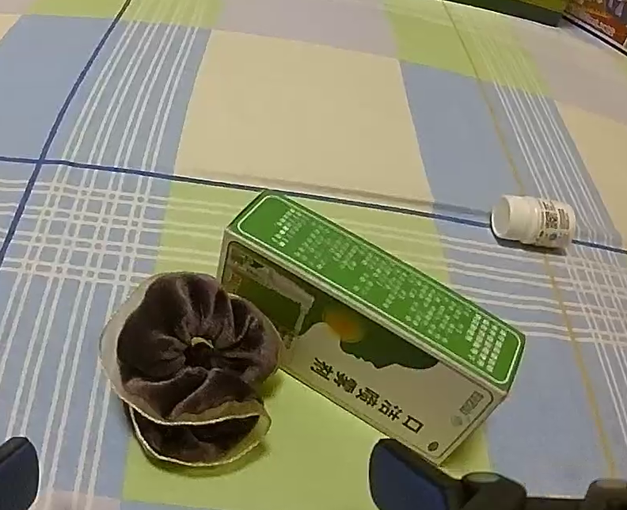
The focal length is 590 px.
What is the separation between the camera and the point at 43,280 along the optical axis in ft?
0.782

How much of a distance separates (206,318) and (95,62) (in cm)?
24.5

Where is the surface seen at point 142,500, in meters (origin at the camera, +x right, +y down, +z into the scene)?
(-0.057, 0.085, 0.186)

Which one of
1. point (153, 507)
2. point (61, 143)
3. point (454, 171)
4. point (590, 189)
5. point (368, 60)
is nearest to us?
point (153, 507)

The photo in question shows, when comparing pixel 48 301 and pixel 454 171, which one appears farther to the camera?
pixel 454 171

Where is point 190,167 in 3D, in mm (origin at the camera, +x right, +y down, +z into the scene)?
(-65, -47, 308)

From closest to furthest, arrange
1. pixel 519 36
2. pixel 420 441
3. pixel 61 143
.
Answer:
pixel 420 441, pixel 61 143, pixel 519 36

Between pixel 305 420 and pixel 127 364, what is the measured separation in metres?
0.076

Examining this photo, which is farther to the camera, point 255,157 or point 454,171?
point 454,171

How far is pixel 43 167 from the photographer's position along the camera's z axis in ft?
0.933

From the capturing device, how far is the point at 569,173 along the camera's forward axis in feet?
1.313

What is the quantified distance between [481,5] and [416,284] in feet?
1.592

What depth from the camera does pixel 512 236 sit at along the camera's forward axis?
32.4 centimetres

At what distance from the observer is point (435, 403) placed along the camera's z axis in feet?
0.672

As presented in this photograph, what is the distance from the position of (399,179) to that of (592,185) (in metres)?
0.168

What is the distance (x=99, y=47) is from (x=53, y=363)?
0.250m

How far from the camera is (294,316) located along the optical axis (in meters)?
0.215

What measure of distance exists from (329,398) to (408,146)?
19.3 cm

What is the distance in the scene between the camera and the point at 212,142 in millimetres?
326

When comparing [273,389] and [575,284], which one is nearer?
[273,389]

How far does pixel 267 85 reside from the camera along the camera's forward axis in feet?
1.236

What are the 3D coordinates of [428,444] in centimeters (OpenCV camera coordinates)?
(4.7, 7.2, 21.9)

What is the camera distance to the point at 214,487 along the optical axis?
197 mm
